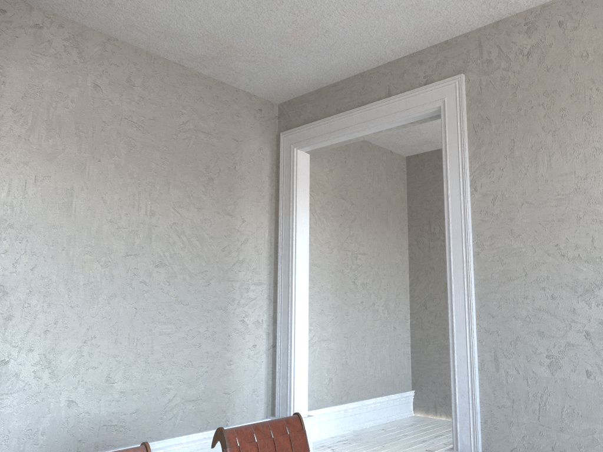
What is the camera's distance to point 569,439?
3.09 m

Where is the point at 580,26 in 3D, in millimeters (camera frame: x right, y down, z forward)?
(1649, -1286, 3355)

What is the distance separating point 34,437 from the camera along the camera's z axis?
328cm

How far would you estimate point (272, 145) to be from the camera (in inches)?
202

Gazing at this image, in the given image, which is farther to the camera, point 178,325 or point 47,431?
point 178,325

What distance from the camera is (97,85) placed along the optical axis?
3.85 metres

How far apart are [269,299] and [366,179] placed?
2.12m

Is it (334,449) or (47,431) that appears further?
(334,449)

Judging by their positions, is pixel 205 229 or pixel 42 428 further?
pixel 205 229

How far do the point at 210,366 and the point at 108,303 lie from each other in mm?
1040

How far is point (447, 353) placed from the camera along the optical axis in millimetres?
6215

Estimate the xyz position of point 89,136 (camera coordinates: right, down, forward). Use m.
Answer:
(-1.69, -0.65, 3.76)

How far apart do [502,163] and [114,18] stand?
9.60 ft

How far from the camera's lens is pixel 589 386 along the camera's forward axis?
3.06m

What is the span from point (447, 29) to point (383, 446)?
368cm

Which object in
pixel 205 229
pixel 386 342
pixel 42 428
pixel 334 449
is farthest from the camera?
pixel 386 342

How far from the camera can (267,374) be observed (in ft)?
15.6

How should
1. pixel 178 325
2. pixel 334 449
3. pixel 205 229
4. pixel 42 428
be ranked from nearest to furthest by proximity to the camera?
pixel 42 428
pixel 178 325
pixel 205 229
pixel 334 449

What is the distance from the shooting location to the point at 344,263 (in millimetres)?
5769

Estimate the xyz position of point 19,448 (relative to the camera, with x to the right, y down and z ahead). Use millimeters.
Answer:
(-1874, 1372, 3211)

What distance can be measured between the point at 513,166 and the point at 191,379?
292 cm

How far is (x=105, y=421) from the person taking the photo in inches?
142

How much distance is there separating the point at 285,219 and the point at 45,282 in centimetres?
214
